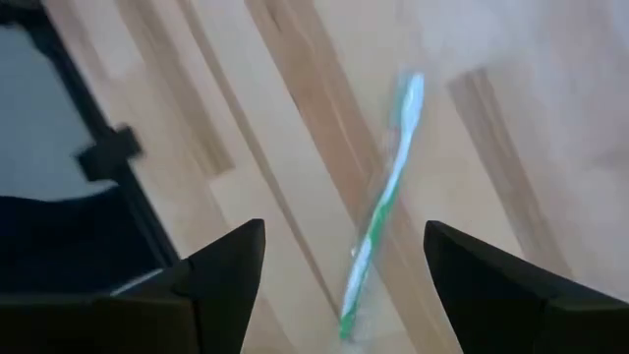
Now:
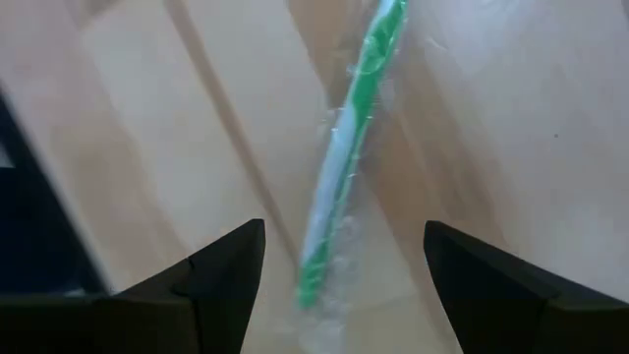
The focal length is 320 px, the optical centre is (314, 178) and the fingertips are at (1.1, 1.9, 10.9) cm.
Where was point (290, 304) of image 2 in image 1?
[332, 338]
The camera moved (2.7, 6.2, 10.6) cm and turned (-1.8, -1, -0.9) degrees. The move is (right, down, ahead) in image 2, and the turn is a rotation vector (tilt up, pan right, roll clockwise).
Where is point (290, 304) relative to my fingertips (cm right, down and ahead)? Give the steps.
In image 1: (332, 338)
Lens distortion: small
Without the rotation = (332, 338) rotated by (1.8, 1, 0.9) degrees = (335, 326)
Parallax in x = 335 − 290 = 45 px
Pixels from centre = 335 − 314 = 21 px
Depth = (focal length × move right − pixels from centre × move ahead) ÷ parallax = (320 × 2.7 − 21 × 10.6) ÷ 45 = (864 − 222.6) ÷ 45 = 641.4 ÷ 45 = 14.3 cm
Right of the camera = (x − centre x) × depth ÷ focal length = (290 − 314) × 14.3 ÷ 320 = -1.1 cm
Down from the camera = (y − centre y) × depth ÷ focal length = (304 − 178) × 14.3 ÷ 320 = 5.6 cm
From the fingertips = (right, down, depth) − fingertips = (-1.1, 5.6, 14.3) − (1.1, 1.9, 10.9) = (-2.2, 3.7, 3.4) cm
If I closed now, would that point be between the fingertips? no
